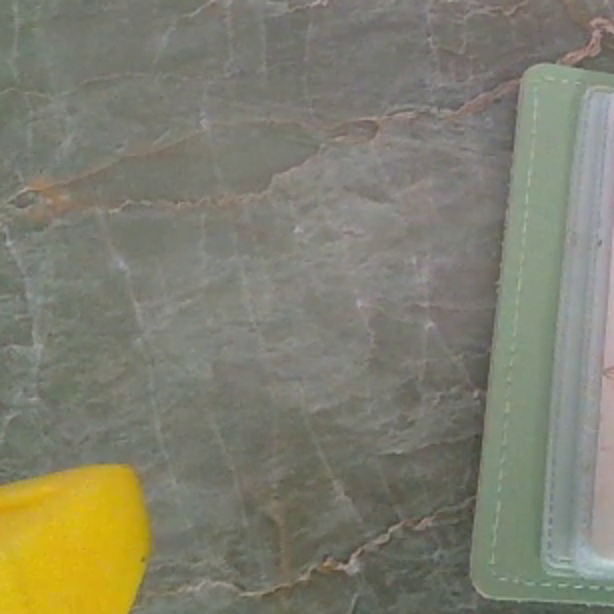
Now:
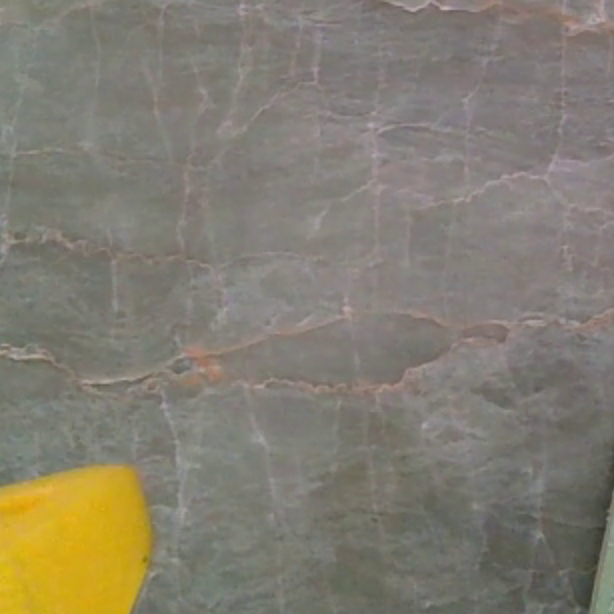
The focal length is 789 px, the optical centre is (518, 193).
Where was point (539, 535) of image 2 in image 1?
[428, 323]
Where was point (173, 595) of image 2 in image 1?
[34, 436]
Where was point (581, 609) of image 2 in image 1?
[479, 391]
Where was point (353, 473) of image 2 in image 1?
[224, 286]
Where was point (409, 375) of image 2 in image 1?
[276, 181]
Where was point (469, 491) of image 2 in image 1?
[351, 288]
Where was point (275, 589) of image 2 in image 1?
[148, 414]
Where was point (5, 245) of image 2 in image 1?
out of view
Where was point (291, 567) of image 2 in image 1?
[164, 389]
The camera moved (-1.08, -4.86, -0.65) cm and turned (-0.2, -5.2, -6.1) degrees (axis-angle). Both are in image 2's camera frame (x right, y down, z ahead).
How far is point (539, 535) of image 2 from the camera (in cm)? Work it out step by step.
Match in image 1: (428, 323)
Lens distortion: small
Without the rotation = (428, 323) rotated by (0.2, 5.2, 6.1) degrees = (487, 313)
Shift in y = 313 - 535 = -222 px
Pixels from centre = 313 - 193 = 120 px
Depth = (focal length · move down - pixels from centre · move ahead) / shift = (789 · (-4.86) - 120 · (-0.65)) / (-222) = (-3834.54 - (-78)) / (-222) = -3756.54 / (-222) = 16.9 cm
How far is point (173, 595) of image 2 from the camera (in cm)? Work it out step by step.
Match in image 1: (34, 436)
Lens distortion: small
Without the rotation = (34, 436) rotated by (0.2, 5.2, 6.1) degrees = (107, 374)
Shift in y = 374 - 595 = -221 px
Pixels from centre = 374 - 193 = 181 px
Depth = (focal length · move down - pixels from centre · move ahead) / shift = (789 · (-4.86) - 181 · (-0.65)) / (-221) = (-3834.54 - (-117.65)) / (-221) = -3716.89 / (-221) = 16.8 cm
